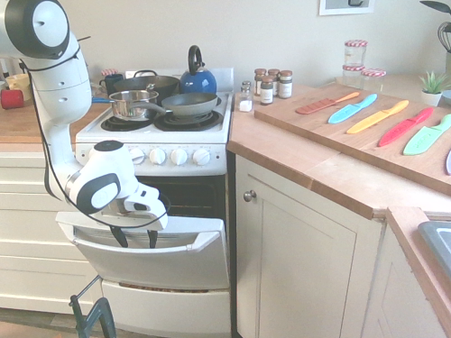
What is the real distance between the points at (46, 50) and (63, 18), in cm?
5.8
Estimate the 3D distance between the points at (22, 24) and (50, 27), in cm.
3.9
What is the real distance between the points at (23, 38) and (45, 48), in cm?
3.5
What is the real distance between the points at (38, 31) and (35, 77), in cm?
15.2
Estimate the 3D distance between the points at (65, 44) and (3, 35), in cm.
9.2
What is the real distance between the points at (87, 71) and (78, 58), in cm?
3.2
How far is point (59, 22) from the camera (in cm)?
54.3
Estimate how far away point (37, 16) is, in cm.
51.3
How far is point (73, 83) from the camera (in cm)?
65.6
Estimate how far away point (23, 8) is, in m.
0.503
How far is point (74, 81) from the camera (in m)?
0.656
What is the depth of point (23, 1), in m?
0.505
